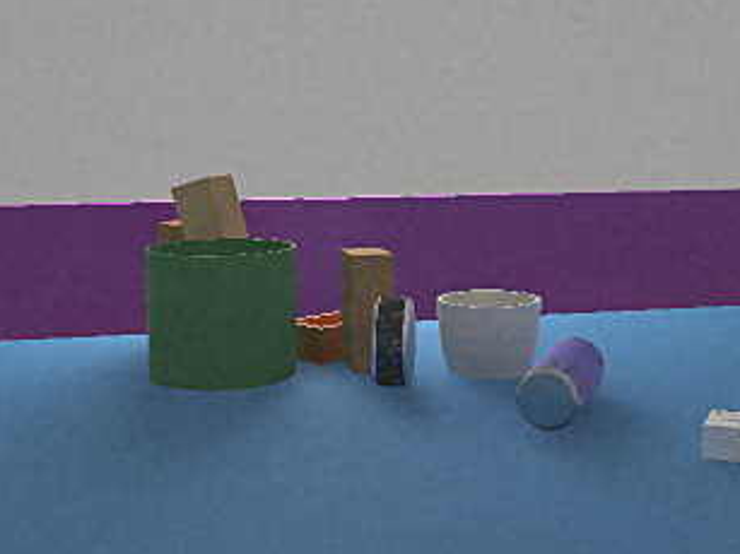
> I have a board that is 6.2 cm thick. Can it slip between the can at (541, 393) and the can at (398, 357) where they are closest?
Yes.
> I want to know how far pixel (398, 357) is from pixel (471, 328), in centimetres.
9.0
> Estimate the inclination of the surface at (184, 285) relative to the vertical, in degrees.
0
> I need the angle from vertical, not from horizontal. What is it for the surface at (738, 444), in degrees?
0
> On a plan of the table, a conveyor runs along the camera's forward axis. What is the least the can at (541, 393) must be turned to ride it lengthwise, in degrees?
21
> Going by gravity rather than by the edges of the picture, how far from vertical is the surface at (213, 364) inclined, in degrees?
1
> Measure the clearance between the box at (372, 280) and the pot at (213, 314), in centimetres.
5.1
